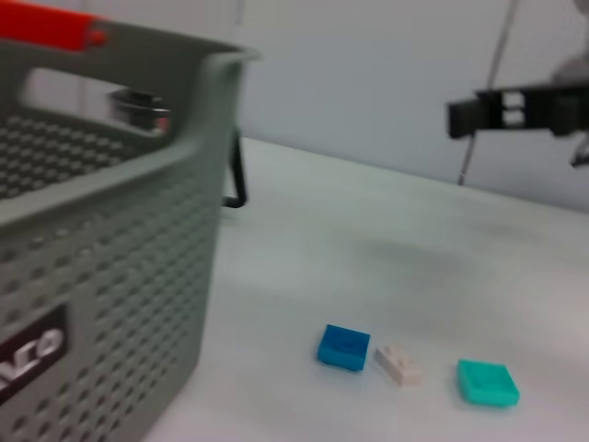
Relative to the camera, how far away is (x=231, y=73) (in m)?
0.262

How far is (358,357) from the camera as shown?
0.362m

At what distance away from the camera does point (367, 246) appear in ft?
1.846

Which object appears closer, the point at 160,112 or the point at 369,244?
the point at 160,112

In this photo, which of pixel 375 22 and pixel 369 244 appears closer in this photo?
pixel 369 244

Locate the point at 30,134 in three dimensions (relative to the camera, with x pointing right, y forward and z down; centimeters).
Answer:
(-17.3, 38.0, -6.0)

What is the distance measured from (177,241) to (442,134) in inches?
24.88

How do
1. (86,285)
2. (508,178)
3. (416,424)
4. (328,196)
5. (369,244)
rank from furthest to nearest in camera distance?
1. (508,178)
2. (328,196)
3. (369,244)
4. (416,424)
5. (86,285)

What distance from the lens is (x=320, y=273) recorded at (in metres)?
0.493

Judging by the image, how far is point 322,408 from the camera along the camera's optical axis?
332mm

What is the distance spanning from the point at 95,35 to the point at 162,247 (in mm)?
169

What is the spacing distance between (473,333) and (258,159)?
447mm

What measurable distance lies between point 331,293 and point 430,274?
0.365 feet

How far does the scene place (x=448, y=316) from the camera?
45.3 centimetres

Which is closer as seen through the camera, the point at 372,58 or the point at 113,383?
the point at 113,383

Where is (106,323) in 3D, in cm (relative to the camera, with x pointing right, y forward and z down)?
(-7.1, 22.0, 3.9)

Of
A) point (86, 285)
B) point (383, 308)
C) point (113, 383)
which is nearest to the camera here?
point (86, 285)

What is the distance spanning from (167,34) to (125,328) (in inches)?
6.79

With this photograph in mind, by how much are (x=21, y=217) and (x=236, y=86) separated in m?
0.147

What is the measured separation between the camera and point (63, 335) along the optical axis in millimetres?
196

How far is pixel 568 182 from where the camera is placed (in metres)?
0.776

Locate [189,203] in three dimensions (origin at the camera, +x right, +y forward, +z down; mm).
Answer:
(-47, 264, -10)

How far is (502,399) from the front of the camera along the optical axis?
0.349m
